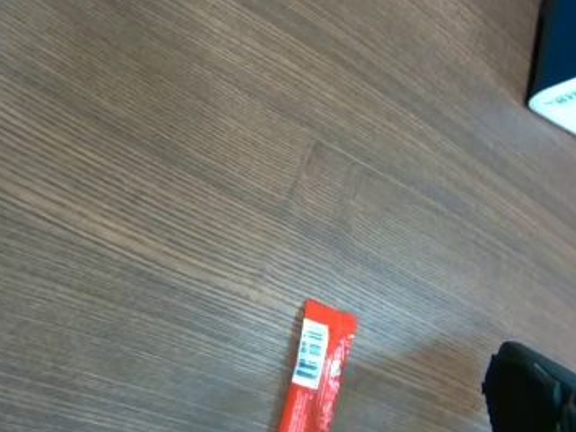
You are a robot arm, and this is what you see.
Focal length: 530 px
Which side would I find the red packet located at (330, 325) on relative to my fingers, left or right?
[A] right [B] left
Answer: [A]
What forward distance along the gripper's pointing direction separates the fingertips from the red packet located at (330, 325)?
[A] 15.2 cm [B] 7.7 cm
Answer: [A]
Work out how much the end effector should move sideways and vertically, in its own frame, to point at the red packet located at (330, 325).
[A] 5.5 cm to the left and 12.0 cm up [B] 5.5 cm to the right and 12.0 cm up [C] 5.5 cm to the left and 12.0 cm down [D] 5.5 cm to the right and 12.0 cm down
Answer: [D]
